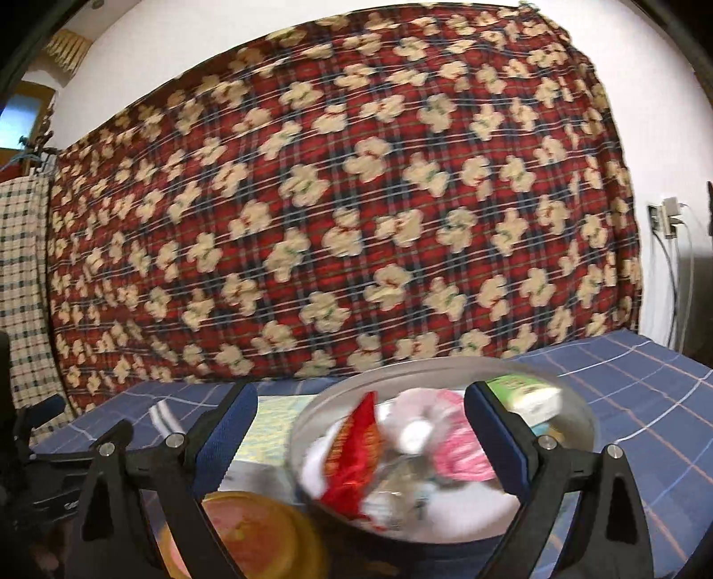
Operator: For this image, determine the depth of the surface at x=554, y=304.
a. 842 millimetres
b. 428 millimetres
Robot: b. 428 millimetres
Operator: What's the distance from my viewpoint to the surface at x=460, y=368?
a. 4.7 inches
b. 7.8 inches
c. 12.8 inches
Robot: c. 12.8 inches
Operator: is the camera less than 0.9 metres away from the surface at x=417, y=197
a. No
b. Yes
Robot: b. Yes
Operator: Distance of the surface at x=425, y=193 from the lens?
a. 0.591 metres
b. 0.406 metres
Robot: b. 0.406 metres
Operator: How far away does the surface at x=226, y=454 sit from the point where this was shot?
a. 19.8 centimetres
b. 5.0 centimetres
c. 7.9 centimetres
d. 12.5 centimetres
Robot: c. 7.9 centimetres
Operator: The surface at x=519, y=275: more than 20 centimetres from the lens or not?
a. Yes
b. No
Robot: a. Yes
